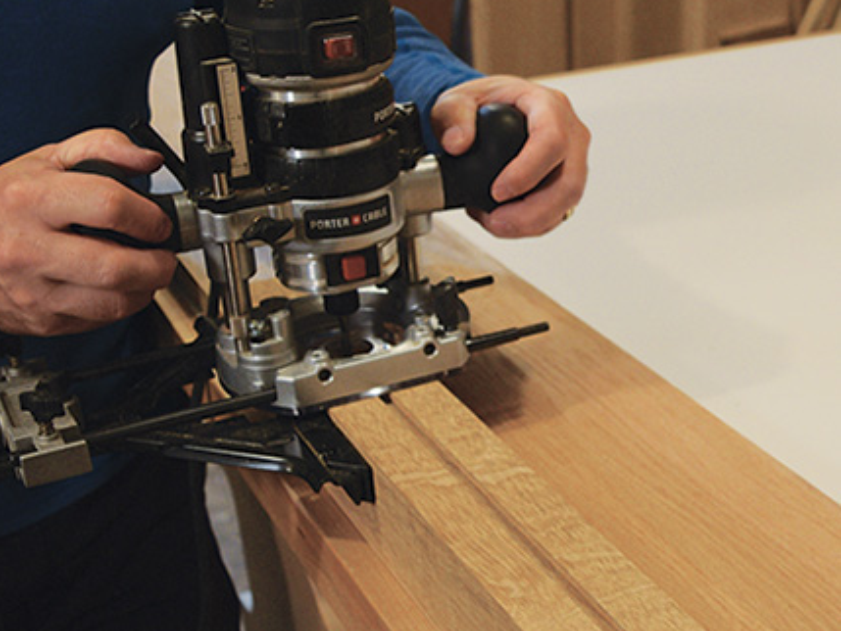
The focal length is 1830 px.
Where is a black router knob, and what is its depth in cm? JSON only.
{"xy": [483, 157], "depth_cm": 107.9}
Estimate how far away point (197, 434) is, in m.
1.041
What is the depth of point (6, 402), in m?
1.044
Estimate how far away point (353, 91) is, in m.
0.976
